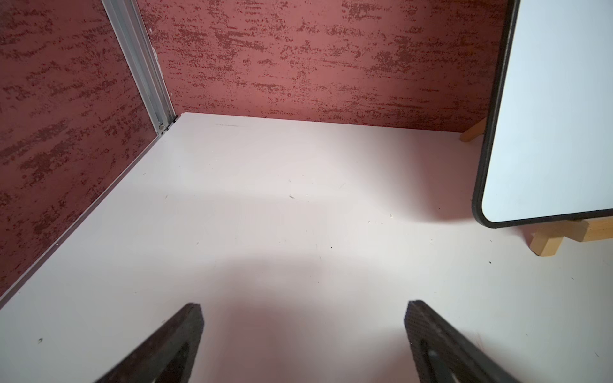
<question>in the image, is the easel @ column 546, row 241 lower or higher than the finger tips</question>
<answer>higher</answer>
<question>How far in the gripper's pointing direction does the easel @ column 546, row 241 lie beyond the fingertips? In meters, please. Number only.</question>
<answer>0.119</answer>
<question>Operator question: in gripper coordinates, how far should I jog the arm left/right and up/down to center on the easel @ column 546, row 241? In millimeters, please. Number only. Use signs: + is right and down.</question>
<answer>[258, 61]</answer>
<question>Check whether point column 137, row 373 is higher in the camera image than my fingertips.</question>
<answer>no</answer>
